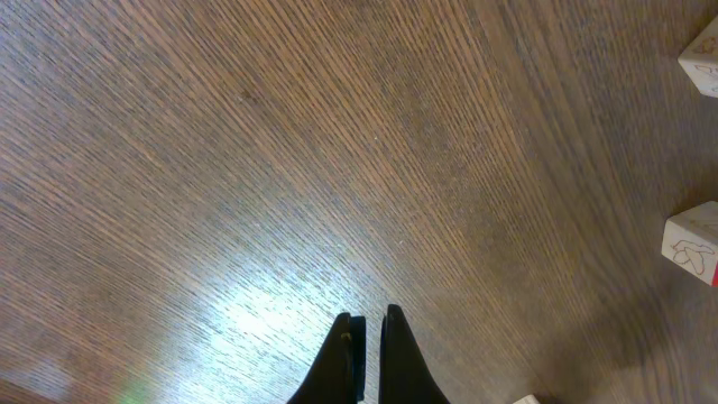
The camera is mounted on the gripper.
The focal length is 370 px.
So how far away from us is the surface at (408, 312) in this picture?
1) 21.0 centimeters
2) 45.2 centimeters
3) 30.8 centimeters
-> 1) 21.0 centimeters
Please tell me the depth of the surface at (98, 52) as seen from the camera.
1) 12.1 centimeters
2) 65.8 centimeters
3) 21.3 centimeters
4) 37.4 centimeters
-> 1) 12.1 centimeters
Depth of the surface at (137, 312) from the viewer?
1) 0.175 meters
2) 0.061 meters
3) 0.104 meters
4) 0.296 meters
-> 1) 0.175 meters
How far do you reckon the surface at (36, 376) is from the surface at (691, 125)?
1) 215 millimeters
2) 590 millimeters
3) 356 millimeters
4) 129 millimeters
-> 3) 356 millimeters
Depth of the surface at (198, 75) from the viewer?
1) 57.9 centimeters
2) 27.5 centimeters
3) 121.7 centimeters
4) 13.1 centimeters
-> 4) 13.1 centimeters
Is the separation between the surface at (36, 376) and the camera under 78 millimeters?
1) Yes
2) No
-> 2) No
